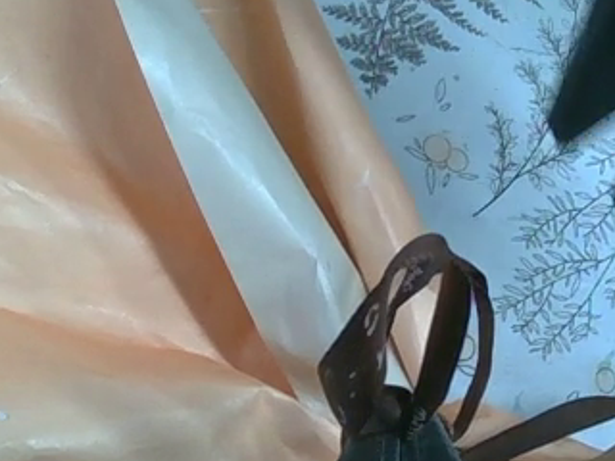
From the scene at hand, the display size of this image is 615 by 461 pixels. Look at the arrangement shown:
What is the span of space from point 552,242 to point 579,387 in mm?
49

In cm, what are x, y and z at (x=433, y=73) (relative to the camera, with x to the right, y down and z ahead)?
(4.3, -5.2, 28.2)

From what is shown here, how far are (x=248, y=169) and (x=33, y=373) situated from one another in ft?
0.197

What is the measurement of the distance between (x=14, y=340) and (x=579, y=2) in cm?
24.0

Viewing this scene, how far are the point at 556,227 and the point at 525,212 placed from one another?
1.2cm

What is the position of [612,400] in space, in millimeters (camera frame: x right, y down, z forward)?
(97, 54, 250)

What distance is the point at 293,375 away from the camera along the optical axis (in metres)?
0.192

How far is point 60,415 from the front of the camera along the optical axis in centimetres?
16.0

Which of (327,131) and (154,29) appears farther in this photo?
(327,131)

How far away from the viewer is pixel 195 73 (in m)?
0.181

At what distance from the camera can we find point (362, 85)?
0.896ft

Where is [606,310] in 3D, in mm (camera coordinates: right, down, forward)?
(101, 27, 267)

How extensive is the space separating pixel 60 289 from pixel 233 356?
0.042 m

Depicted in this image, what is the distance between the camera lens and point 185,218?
19.7 cm

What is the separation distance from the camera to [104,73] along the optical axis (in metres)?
0.194

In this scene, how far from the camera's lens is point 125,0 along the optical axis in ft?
0.569

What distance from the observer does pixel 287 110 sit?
0.680 ft

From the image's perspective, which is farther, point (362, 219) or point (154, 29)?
point (362, 219)

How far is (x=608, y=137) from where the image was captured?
0.961 ft

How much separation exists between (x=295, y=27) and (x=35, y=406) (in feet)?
0.349
